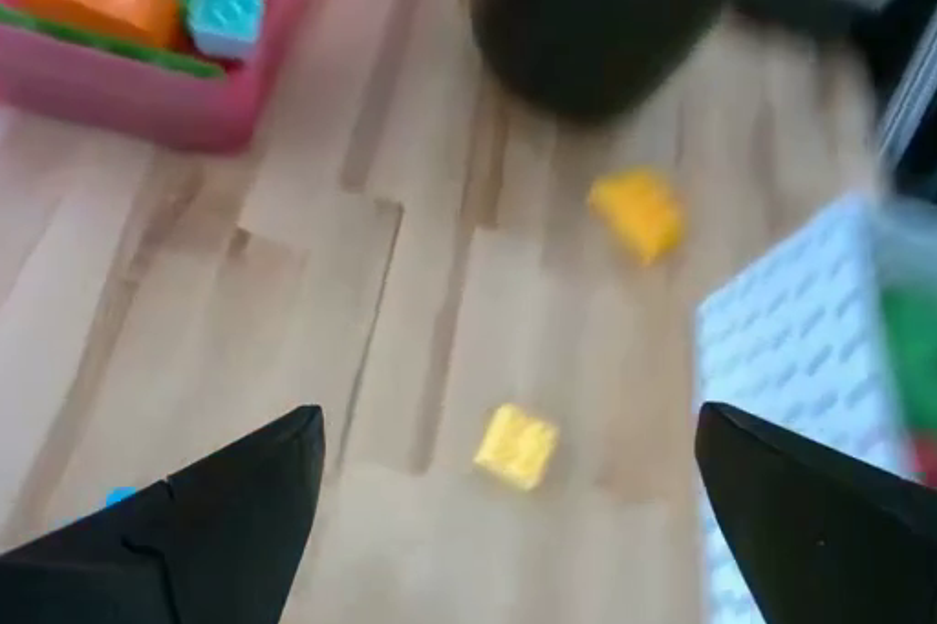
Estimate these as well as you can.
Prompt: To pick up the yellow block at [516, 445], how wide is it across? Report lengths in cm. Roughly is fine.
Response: 4 cm

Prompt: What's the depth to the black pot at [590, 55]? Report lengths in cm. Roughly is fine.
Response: 35 cm

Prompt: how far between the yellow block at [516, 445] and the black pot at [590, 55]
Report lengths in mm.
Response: 229 mm

